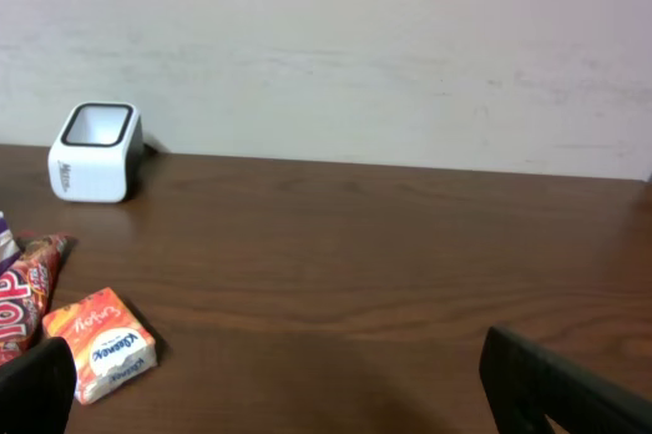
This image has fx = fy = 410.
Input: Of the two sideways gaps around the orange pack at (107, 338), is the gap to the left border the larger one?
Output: no
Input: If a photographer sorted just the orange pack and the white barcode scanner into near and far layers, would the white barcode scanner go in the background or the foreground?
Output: the background
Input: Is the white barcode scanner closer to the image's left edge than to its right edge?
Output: yes
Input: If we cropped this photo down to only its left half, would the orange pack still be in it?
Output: yes
